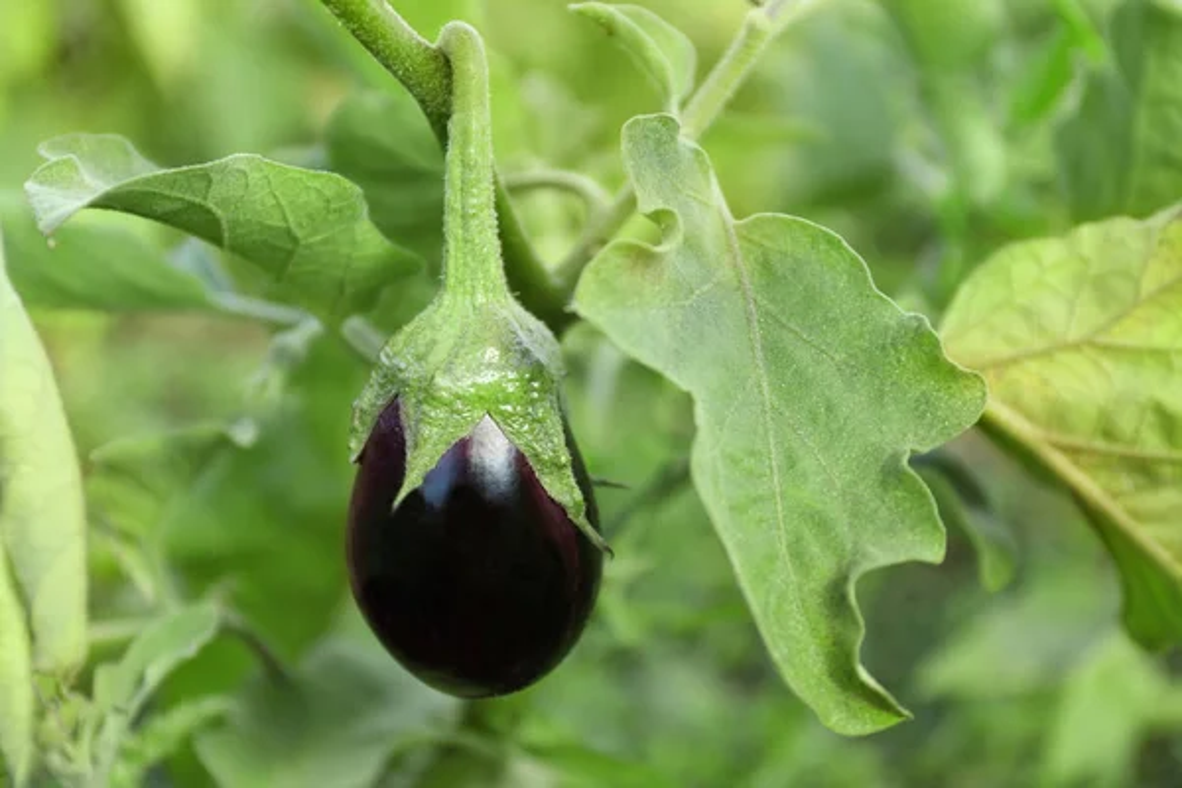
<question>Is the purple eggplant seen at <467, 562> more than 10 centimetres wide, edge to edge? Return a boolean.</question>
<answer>false</answer>
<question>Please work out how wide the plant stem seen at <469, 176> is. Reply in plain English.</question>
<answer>About 1 centimetre, judging by the image.</answer>
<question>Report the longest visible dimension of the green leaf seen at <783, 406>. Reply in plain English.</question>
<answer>My estimate is 15 centimetres.</answer>
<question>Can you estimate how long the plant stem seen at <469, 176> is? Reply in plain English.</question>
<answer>Probably 7 centimetres.</answer>
